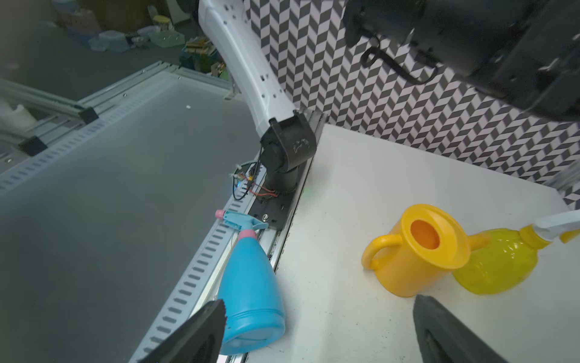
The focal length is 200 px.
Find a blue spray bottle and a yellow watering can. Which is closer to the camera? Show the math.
Blue spray bottle: pixel (250, 295), depth ≈ 24.2 cm
Yellow watering can: pixel (427, 246), depth ≈ 29.6 cm
Compare the depths: 24.2 < 29.6
Closer to the camera: blue spray bottle
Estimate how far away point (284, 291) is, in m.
0.315
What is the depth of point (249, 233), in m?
0.331
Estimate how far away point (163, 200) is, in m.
0.377
